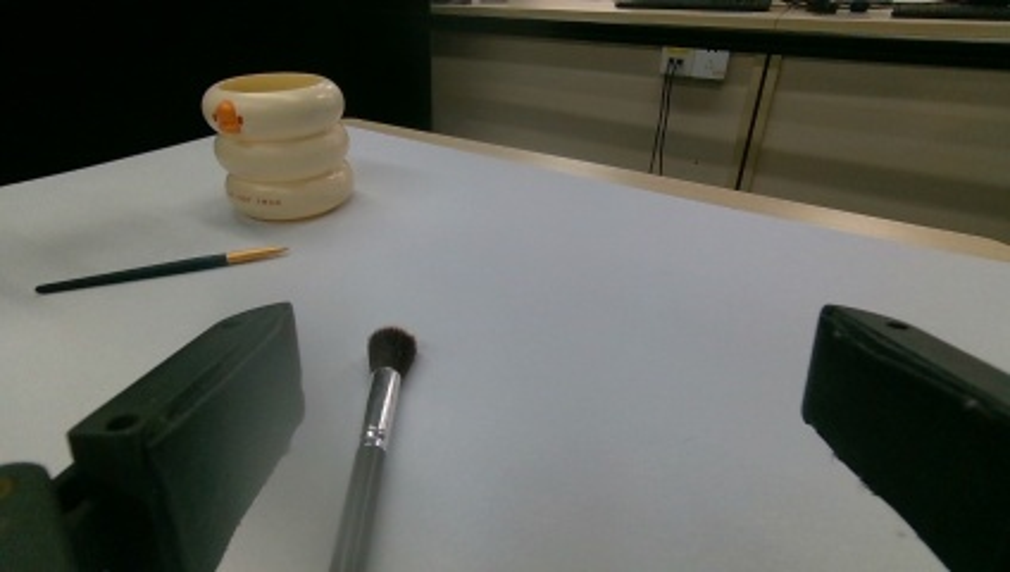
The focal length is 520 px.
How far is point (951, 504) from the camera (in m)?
0.061
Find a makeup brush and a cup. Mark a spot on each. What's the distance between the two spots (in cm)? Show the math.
Makeup brush: pixel (372, 434), depth ≈ 21.4 cm
Cup: pixel (279, 144), depth ≈ 37.9 cm
Difference across the image ≈ 19.9 cm
Depth difference = 37.9 - 21.4 = 16.5 cm
Total distance = sqrt(difference across the image^2 + depth difference^2) = sqrt(19.9^2 + 16.5^2) = 25.9 cm
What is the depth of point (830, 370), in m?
0.078
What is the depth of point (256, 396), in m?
0.073
